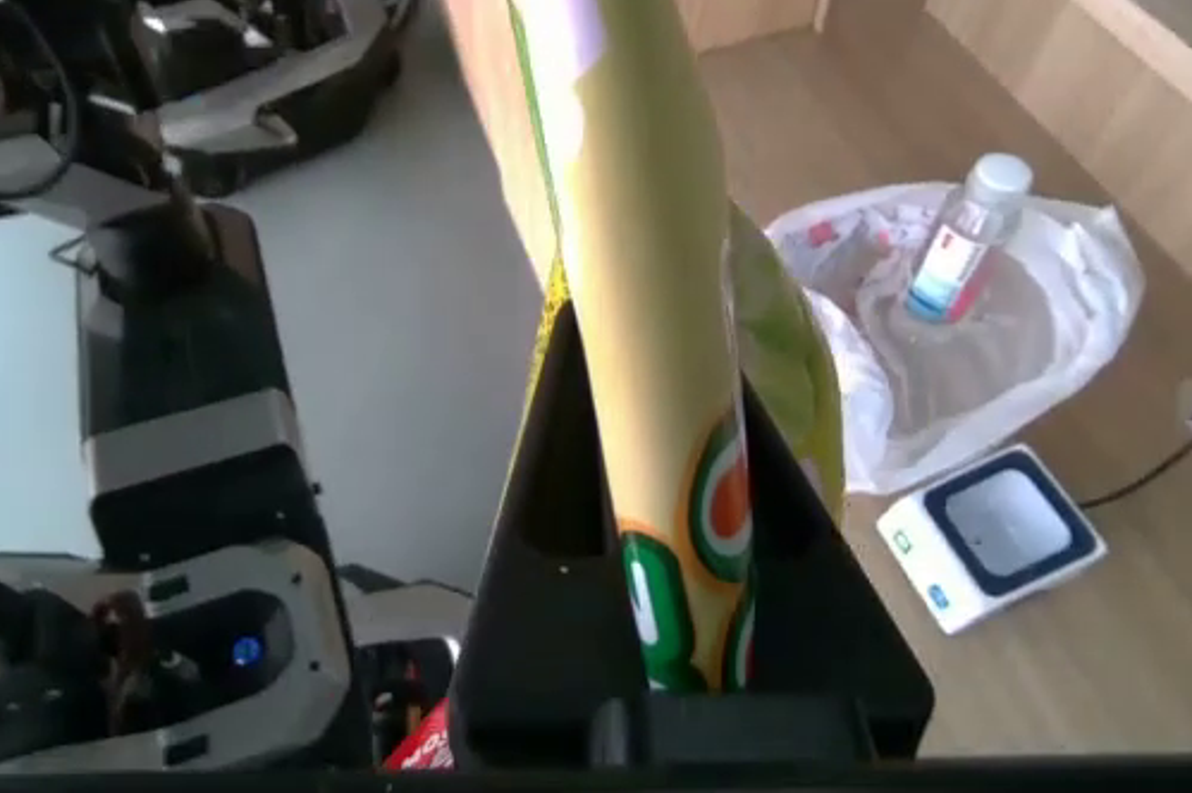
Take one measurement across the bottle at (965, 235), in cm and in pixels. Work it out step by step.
Actual size ≈ 4.1 cm
Edge pixels: (938, 222), (989, 248)
Apparent size = √((989 − 938)² + (248 − 222)²) = 57 px
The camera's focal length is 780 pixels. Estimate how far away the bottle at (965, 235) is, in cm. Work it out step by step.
Distance from the camera = focal length × actual size ÷ apparent size = 780 × 4.1 ÷ 57 = 56.1 cm
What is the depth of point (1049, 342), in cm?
61.0
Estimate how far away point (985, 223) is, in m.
0.562
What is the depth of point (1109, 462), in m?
0.639
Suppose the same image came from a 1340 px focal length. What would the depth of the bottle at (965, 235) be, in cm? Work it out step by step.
Distance from the camera = focal length × actual size ÷ apparent size = 1340 × 4.1 ÷ 57 = 96.4 cm
